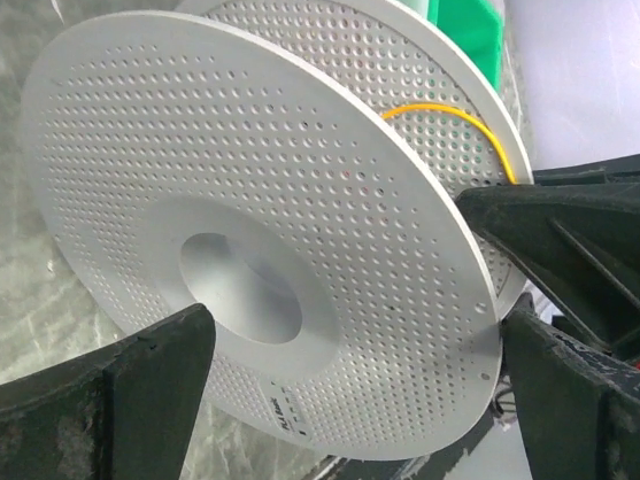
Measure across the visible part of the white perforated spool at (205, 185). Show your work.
Actual size: about 18.0 cm
Edge pixels: (42, 52), (482, 411)
Size in the image = sqrt((482 - 42)^2 + (411 - 52)^2) = 568 px
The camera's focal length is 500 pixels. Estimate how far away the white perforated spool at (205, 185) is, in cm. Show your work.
Depth = focal length * actual size / size in the image = 500 * 18.0 / 568 = 15.8 cm
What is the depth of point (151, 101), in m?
0.144
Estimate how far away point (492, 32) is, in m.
0.479
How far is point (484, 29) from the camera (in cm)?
48.2
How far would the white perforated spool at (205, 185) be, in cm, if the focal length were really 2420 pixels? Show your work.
Depth = focal length * actual size / size in the image = 2420 * 18.0 / 568 = 76.7 cm
